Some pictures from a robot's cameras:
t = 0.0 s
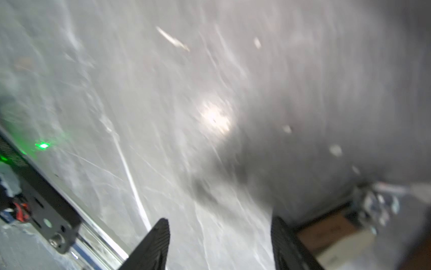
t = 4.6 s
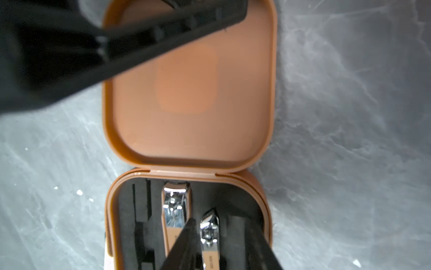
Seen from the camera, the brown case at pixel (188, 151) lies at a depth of 104 mm.
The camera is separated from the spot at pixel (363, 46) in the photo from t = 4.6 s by 100 mm.
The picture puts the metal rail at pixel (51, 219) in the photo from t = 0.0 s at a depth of 166 mm.
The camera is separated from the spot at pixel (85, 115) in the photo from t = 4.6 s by 126 mm.
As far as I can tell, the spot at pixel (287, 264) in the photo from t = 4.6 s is 126 mm from the camera.
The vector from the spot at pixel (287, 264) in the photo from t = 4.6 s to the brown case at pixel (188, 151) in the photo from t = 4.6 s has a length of 107 mm.
